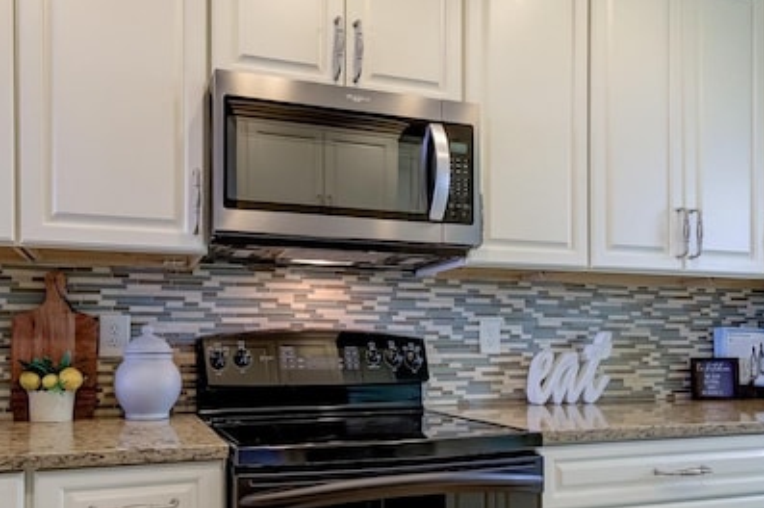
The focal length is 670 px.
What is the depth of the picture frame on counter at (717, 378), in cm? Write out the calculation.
Endpoints: (690, 378), (739, 378)
Actual span ≈ 18.8 cm
Span in the image = 739 − 690 = 49 px
Depth = focal length × actual span / span in the image = 670 × 18.8 / 49 = 257.1 cm
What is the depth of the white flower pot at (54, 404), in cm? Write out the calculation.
Endpoints: (28, 406), (74, 406)
Actual span ≈ 12.3 cm
Span in the image = 74 − 28 = 46 px
Depth = focal length × actual span / span in the image = 670 × 12.3 / 46 = 179.2 cm
